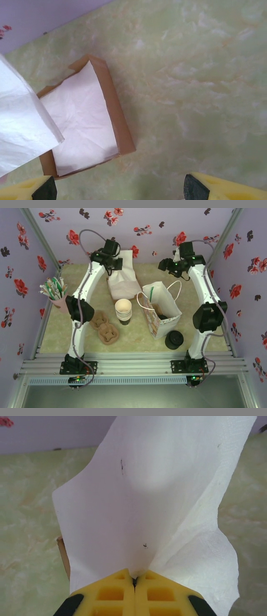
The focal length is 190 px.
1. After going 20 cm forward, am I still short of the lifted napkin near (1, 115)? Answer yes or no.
no
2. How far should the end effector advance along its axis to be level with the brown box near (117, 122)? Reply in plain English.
22.8 cm ahead.
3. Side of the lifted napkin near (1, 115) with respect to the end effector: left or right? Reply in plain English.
For the lifted napkin near (1, 115), it's left.
